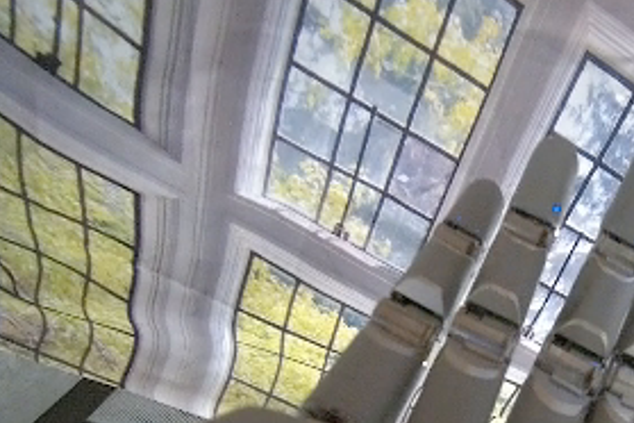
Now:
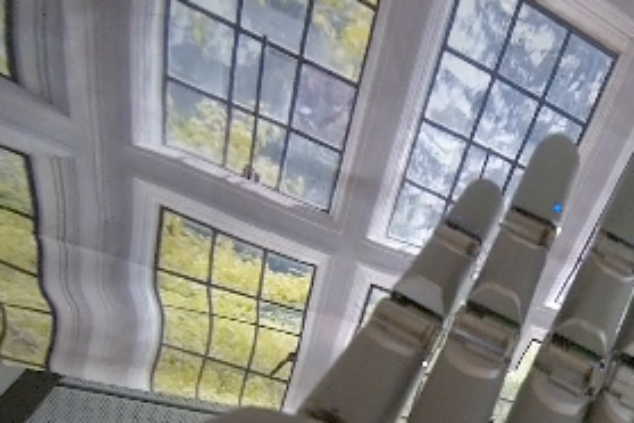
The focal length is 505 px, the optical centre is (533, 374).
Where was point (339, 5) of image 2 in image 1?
[452, 84]
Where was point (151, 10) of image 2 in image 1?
[270, 74]
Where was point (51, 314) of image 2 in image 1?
[133, 337]
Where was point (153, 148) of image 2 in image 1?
[253, 199]
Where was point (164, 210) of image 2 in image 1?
[254, 256]
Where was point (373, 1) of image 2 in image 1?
[486, 82]
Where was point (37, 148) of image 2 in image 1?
[147, 188]
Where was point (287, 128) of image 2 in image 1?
[382, 193]
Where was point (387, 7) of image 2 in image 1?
[499, 90]
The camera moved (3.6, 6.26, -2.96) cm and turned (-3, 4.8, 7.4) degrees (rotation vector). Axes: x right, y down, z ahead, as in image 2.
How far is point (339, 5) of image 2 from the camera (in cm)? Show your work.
Match in image 1: (452, 84)
Lens distortion: small, but non-square pixels can throw off triangulation
Depth by eye ~ 46.9 cm
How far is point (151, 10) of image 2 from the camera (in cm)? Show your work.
Match in image 1: (270, 74)
Lens distortion: small, but non-square pixels can throw off triangulation
Depth by eye ~ 45.3 cm
